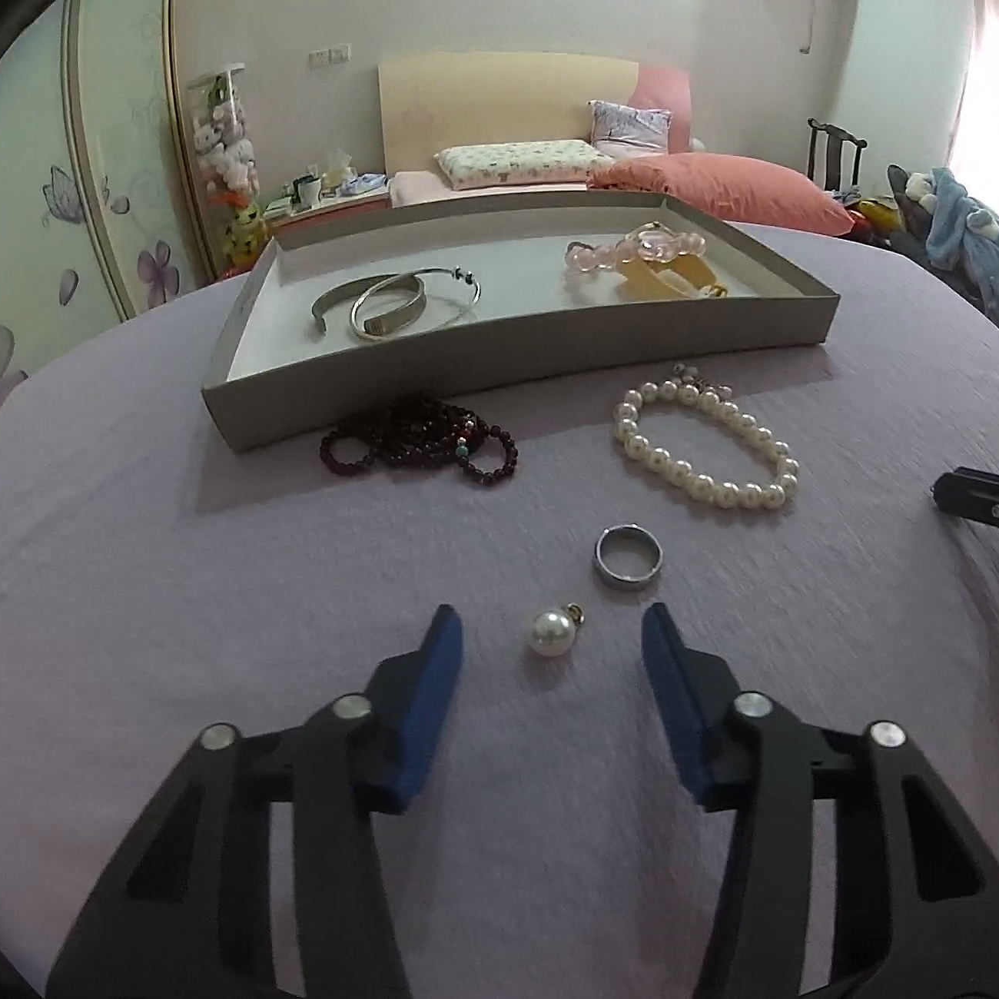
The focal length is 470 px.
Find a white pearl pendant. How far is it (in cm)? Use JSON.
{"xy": [552, 632], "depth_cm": 12.2}
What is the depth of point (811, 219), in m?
1.061
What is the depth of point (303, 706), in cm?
11.0
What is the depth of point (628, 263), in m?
0.241
